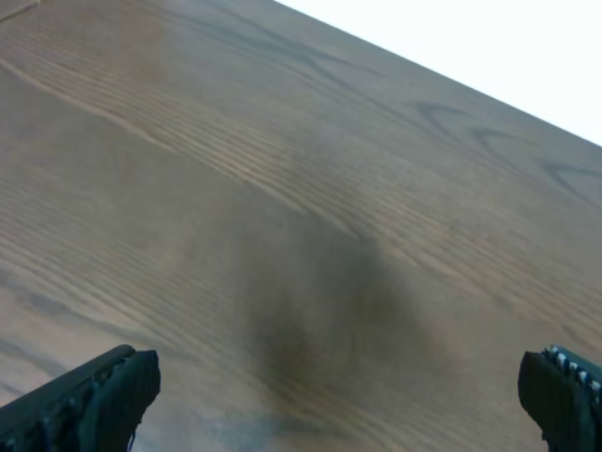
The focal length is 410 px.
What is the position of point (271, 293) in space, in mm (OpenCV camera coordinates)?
(-27, 64, 391)

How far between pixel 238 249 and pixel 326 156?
0.163 metres

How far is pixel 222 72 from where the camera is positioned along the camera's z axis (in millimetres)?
547

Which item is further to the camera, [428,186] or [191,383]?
[428,186]

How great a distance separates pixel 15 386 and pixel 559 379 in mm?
377

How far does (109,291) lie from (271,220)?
0.531 feet

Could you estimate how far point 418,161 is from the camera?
0.509 metres

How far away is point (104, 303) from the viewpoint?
367 millimetres

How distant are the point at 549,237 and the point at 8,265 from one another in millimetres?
566

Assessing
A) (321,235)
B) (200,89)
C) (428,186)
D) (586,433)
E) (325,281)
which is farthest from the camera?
(200,89)

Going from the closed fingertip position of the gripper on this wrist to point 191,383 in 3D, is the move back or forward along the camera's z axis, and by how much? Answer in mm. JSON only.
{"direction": "forward", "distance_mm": 246}

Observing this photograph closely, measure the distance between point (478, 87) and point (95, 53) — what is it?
21.17 inches

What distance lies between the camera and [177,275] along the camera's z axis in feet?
1.276

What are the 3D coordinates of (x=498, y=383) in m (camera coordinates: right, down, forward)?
(0.188, 0.150, 0.368)

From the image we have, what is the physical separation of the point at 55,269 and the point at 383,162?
358 millimetres

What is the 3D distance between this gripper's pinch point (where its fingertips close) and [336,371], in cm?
28.2

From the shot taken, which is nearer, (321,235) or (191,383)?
(191,383)

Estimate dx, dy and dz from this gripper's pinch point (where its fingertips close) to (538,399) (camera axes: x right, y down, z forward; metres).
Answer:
(0.042, 0.004, -0.012)

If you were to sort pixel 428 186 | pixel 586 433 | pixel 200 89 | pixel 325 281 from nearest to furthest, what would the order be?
pixel 586 433
pixel 325 281
pixel 428 186
pixel 200 89

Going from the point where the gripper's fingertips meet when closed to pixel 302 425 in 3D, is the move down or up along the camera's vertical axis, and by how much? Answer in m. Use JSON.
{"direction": "down", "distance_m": 0.129}

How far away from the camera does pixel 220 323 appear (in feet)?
1.214

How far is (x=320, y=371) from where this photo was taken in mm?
357

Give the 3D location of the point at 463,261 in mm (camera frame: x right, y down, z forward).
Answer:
(180, 40, 436)

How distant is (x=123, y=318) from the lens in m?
0.363

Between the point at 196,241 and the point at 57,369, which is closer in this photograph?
the point at 57,369

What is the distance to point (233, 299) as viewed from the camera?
0.383 m

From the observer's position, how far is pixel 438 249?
441 mm
